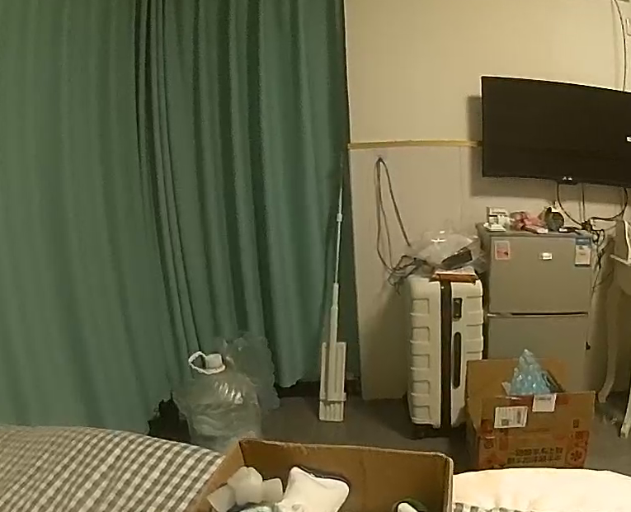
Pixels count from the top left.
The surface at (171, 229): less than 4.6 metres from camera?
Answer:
Yes
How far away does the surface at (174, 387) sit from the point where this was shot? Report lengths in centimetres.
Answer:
226.3 centimetres
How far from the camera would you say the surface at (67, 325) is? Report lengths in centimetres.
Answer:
158.0 centimetres
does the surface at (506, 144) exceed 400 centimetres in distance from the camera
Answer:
No
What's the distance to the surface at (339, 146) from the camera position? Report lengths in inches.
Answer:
85.5 inches
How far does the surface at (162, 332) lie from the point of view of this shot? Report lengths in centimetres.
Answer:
223.9 centimetres
